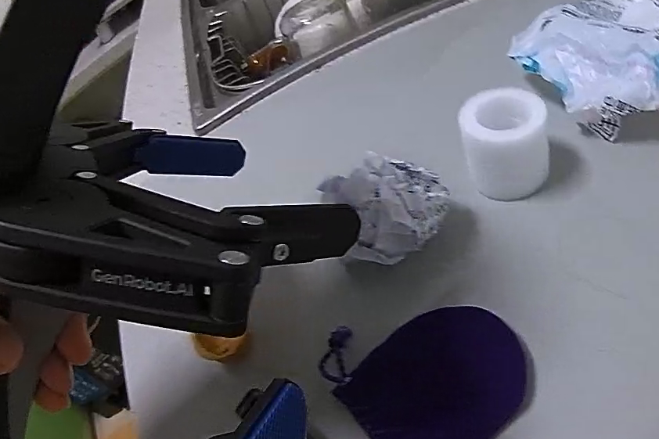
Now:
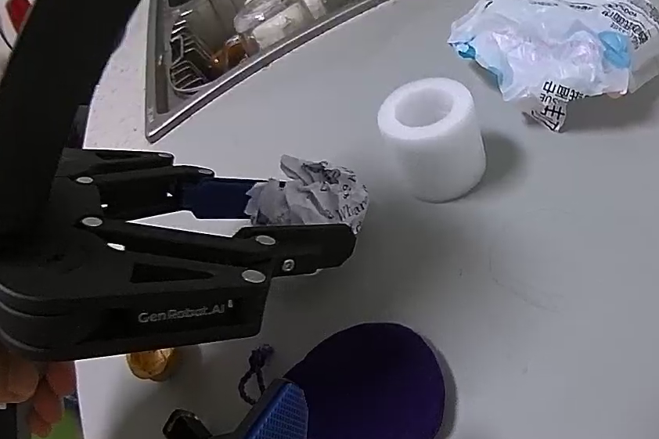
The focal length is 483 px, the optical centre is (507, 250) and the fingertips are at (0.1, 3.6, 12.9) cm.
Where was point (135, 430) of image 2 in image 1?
[192, 415]
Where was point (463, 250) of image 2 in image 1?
[534, 244]
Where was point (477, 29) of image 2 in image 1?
[538, 45]
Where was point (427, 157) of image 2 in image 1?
[503, 159]
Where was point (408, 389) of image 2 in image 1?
[488, 368]
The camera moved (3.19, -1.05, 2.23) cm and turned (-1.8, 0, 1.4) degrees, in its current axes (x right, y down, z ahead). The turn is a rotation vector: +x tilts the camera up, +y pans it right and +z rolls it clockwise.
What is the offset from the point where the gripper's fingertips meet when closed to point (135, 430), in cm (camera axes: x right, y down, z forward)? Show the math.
In image 1: (192, 415)
Lens distortion: too large to triangulate
Depth ≈ 16.8 cm
Right of the camera ≈ -17.9 cm
Down from the camera ≈ 8.6 cm
Offset = (right, down, depth) − fingertips = (-17.9, 8.6, 16.8) − (0.1, 3.6, 12.9) = (-18.0, 5.0, 3.9) cm
If I closed now, would that point be between the fingertips? no
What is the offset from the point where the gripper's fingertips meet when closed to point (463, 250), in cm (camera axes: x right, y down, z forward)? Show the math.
In image 1: (534, 244)
Lens distortion: small
Without the rotation = (534, 244) rotated by (1.8, 0, -1.4) degrees = (534, 228)
Disparity in x = 534 − 463 = 71 px
Pixels from centre = 534 − 507 = 27 px
Depth = (focal length × move right − pixels from centre × move ahead) / disparity = (483 × 3.19 − 27 × 2.23) / 71 = (1540.77 − 60.21) / 71 = 1480.56 / 71 = 20.9 cm
Right of the camera = (x − centre x) × depth / focal length = (463 − 507) × 20.9 / 483 = -1.9 cm
Down from the camera = (y − centre y) × depth / focal length = (250 − 250) × 20.9 / 483 = 0.0 cm
Offset = (right, down, depth) − fingertips = (-1.9, 0.0, 20.9) − (0.1, 3.6, 12.9) = (-2.0, -3.6, 8.0) cm
If I closed now, would that point be between the fingertips? no
